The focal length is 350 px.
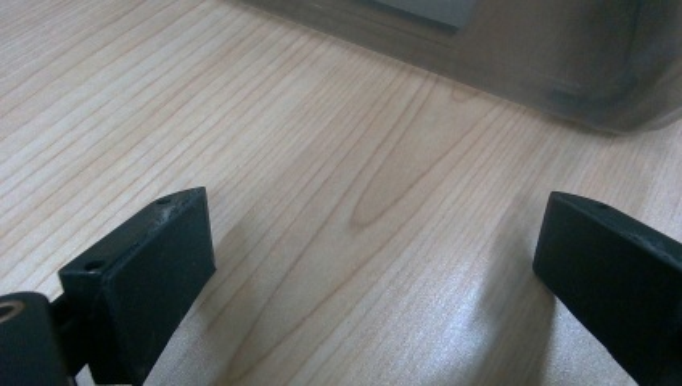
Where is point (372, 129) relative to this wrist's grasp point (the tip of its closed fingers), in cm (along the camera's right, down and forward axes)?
(0.1, -2.9, 0.4)

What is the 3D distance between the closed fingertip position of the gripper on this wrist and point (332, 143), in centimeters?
2.7

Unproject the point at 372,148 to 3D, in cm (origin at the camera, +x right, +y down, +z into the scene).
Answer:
(1.0, -1.4, 11.4)

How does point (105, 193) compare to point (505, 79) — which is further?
point (505, 79)

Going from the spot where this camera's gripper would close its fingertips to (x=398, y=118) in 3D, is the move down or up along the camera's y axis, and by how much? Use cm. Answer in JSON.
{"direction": "up", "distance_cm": 3.3}

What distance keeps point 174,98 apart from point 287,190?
5.5 centimetres

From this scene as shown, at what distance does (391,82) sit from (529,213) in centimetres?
6.4

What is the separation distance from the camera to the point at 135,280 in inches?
2.39

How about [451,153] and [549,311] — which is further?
[451,153]

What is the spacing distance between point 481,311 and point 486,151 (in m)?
0.05

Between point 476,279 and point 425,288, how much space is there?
15 millimetres

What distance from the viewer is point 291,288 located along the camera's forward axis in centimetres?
9.5

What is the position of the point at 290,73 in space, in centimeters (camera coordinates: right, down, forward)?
(-1.9, -4.4, 12.8)

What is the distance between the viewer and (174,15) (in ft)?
0.46

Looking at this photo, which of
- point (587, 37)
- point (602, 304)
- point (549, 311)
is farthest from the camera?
point (587, 37)

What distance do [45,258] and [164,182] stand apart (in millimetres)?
37

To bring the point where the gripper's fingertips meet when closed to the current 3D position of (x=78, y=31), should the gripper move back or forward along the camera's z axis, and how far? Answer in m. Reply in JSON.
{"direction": "forward", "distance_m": 0.023}

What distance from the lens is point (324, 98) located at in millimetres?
123

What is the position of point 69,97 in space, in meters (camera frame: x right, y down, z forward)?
(-0.096, -0.034, 0.122)

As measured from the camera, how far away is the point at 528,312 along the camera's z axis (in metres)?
0.09

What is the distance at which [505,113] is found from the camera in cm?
12.0

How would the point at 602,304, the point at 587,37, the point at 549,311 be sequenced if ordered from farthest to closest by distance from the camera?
1. the point at 587,37
2. the point at 549,311
3. the point at 602,304

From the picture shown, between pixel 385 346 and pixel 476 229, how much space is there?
0.04 meters

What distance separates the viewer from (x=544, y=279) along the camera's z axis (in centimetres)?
9.1

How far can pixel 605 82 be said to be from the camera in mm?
114

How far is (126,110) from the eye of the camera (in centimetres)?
12.0

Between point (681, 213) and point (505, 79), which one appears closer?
point (681, 213)
